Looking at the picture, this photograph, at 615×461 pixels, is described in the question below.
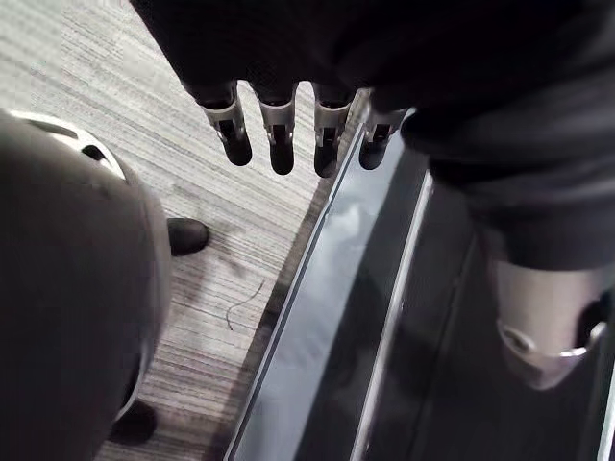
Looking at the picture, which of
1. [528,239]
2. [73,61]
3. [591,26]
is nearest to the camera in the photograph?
[591,26]

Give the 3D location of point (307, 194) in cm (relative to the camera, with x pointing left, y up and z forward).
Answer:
(2.0, 10.2, 65.4)

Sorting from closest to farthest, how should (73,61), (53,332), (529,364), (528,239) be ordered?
(528,239)
(529,364)
(53,332)
(73,61)

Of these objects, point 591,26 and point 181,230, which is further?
point 181,230

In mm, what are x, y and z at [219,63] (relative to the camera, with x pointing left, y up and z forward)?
(25, 47, 77)

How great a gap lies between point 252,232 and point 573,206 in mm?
573

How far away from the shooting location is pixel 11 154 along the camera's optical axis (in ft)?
0.400

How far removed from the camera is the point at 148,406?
512 mm

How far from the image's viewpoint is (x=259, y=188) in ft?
2.010

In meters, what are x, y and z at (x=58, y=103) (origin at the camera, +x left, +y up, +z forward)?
(0.435, 0.231, 0.488)

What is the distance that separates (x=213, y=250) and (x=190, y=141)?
0.705 ft

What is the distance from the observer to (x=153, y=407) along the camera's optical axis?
0.515 meters

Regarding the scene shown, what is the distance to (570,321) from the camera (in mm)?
80

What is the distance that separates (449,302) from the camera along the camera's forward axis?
61.5cm

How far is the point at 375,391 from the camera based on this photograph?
0.528 metres

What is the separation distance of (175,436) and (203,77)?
2.081 feet

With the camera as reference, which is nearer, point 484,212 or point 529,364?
point 484,212

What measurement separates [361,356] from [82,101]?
662 millimetres

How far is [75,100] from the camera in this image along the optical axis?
0.498m

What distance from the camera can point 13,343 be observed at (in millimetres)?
110

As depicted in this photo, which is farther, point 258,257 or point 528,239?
point 258,257

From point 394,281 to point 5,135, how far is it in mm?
537

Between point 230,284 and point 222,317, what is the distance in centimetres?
6.4
